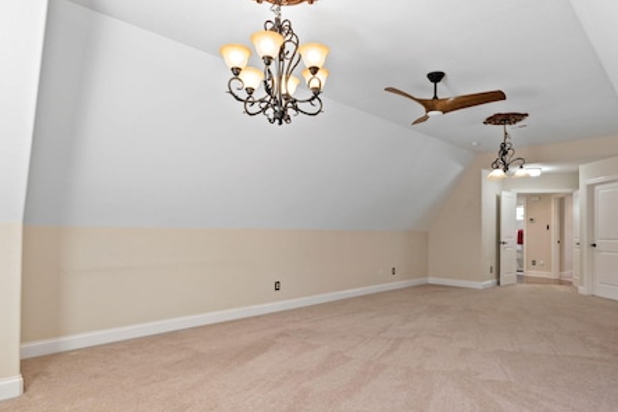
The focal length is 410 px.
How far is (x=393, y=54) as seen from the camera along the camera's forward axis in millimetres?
3521

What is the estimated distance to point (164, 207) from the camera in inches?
176

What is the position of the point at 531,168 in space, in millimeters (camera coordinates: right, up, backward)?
(3830, 640, -6829)

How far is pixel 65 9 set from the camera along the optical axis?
9.70 feet

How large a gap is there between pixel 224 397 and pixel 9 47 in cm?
245

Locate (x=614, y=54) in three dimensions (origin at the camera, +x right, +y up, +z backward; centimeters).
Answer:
(216, 107, -279)

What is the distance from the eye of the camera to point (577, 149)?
6.52 metres

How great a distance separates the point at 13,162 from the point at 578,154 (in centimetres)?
737

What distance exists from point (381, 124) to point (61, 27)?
356 centimetres

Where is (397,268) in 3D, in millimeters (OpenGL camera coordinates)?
(1738, -1215, -7809)

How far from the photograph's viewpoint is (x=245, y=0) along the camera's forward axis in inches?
112

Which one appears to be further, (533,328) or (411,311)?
(411,311)

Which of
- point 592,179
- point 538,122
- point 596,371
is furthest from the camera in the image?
point 592,179

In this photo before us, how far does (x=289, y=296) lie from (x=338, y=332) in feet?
4.94

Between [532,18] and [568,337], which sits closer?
[532,18]

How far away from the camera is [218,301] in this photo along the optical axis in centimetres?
507

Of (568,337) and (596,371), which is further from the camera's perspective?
(568,337)

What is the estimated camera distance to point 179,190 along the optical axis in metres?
4.42

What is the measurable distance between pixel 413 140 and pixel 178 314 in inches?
155

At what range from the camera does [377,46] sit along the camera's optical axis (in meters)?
3.39

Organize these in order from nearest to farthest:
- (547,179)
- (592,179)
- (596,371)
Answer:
(596,371) < (592,179) < (547,179)

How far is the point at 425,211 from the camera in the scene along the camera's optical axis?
7857 millimetres

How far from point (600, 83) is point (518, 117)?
1103 mm
